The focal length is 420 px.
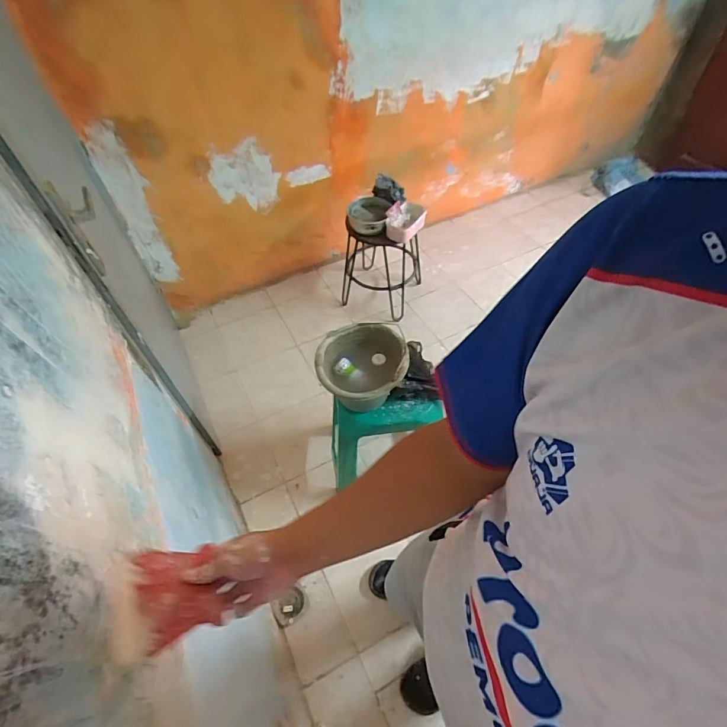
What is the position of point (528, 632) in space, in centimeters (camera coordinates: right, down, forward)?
(10.5, 17.1, 26.4)

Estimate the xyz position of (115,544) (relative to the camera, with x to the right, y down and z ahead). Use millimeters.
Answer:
(-300, 220, 504)

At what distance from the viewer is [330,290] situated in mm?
2310

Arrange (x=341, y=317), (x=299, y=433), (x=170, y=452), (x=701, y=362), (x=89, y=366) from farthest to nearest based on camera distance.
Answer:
(x=341, y=317)
(x=299, y=433)
(x=170, y=452)
(x=89, y=366)
(x=701, y=362)

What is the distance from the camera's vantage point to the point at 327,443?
1.678 m

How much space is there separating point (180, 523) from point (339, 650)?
739 mm

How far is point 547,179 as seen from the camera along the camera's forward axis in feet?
8.269

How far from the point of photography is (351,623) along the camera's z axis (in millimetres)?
1267

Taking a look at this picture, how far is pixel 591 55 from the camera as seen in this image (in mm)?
2085

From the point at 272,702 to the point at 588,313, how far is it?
1069mm

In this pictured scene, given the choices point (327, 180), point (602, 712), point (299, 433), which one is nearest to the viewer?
point (602, 712)

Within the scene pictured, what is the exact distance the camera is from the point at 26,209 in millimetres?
701

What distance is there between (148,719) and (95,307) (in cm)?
71.7

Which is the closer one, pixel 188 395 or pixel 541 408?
pixel 541 408

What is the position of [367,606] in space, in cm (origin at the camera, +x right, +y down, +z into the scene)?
(1.2, 75.2, 128.8)

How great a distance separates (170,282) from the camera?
6.562 ft

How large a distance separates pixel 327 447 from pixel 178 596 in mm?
1194

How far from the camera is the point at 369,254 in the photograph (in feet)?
7.224

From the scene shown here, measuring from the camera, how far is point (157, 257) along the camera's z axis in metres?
1.904

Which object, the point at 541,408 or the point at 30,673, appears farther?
the point at 30,673

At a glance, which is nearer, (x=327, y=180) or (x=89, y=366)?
(x=89, y=366)

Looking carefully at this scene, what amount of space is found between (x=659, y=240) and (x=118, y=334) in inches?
39.80

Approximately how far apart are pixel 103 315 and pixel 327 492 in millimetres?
968
